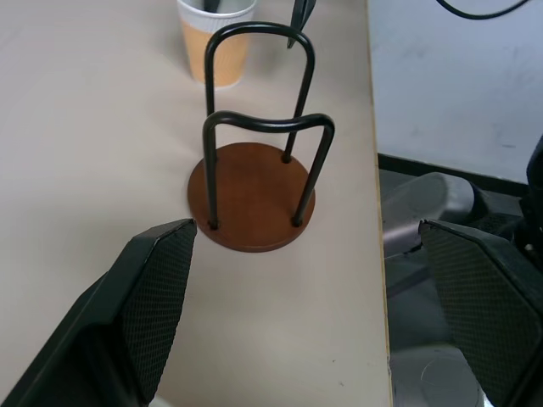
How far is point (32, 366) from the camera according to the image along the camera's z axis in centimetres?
5.5

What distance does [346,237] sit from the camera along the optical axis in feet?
0.90

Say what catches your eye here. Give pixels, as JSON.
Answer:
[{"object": "wire cup holder", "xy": [252, 196]}]

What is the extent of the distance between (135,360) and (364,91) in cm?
37.3

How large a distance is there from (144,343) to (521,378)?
73mm

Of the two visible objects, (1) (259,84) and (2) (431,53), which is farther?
(2) (431,53)

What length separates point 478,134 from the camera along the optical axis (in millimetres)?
919

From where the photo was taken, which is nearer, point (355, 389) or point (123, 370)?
point (123, 370)

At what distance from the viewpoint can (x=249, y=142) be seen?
308 millimetres

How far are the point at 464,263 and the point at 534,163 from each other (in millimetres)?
319

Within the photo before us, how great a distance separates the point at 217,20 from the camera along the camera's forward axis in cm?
28.1

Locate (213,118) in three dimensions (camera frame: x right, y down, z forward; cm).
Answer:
(-2.8, -4.2, 16.3)

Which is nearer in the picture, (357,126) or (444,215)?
(357,126)

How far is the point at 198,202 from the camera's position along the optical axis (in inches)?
10.56

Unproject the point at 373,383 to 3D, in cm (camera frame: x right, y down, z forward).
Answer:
(6.8, 11.9, 22.0)

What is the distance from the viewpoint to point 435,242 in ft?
0.31

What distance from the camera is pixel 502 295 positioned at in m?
0.07
